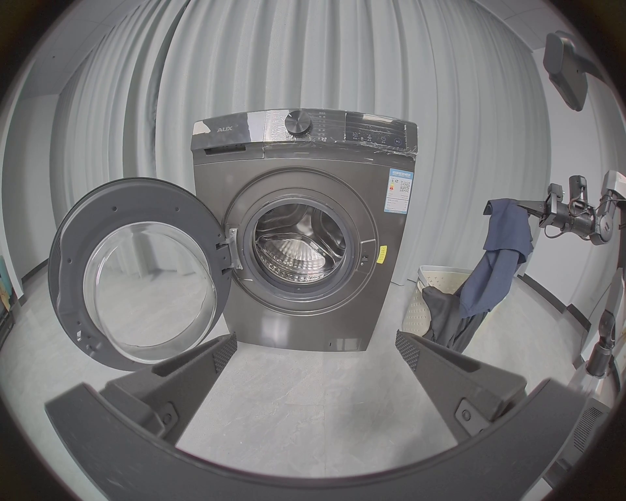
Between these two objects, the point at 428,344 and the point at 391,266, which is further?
the point at 391,266

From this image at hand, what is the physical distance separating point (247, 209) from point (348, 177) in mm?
275

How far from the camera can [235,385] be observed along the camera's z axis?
0.485m

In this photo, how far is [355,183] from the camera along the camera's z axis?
385 millimetres

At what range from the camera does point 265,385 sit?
0.508m

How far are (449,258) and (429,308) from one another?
77.6cm

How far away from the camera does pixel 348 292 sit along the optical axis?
0.519 m

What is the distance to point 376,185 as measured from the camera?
1.257 feet

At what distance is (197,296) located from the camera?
0.891m

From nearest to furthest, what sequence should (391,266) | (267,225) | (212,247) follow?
(212,247), (391,266), (267,225)

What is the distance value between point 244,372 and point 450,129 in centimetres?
160.7

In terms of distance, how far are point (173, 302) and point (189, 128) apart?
103.6cm

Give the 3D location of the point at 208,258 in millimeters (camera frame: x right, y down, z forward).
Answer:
(-264, 22, 389)

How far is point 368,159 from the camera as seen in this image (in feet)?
1.173

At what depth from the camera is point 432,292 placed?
0.503 meters

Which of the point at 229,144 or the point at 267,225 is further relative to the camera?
the point at 267,225

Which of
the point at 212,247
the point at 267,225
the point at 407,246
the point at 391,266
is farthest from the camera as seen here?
the point at 407,246

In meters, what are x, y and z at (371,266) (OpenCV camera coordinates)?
(0.171, 0.051, 0.480)

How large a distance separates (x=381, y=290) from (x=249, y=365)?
0.582 meters

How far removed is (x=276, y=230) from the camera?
0.759m

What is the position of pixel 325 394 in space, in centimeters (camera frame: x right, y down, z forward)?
(4.5, 51.8, 48.7)

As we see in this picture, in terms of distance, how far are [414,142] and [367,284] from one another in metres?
0.415
